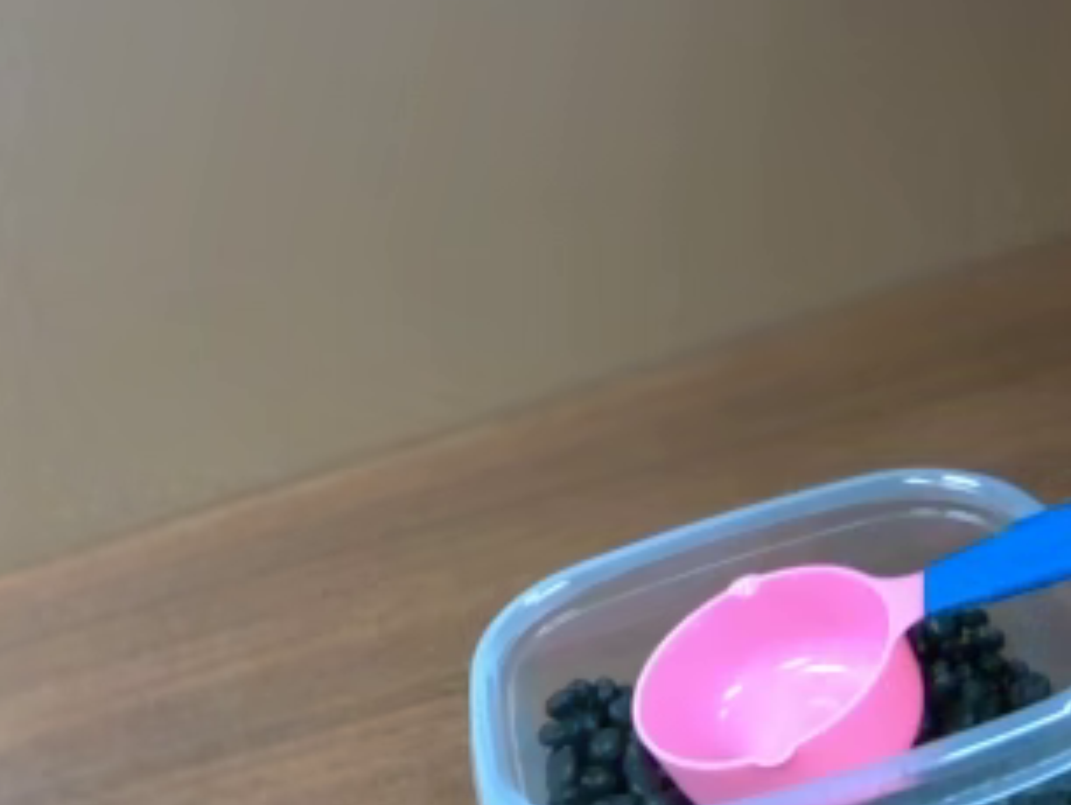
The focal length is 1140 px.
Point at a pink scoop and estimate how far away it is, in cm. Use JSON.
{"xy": [782, 687], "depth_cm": 31.0}
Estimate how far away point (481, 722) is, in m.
0.292
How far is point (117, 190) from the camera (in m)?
0.579
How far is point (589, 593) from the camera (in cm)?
33.3
